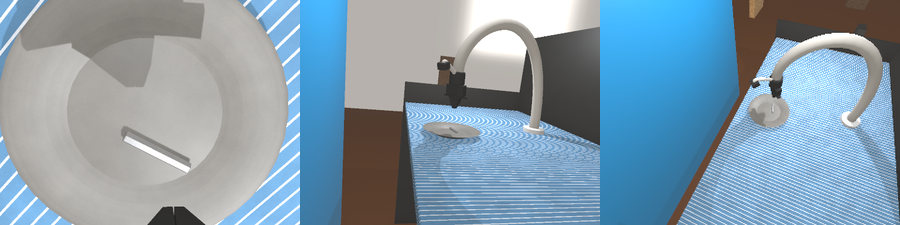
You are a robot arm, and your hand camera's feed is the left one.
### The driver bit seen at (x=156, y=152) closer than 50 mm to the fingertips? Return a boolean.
False

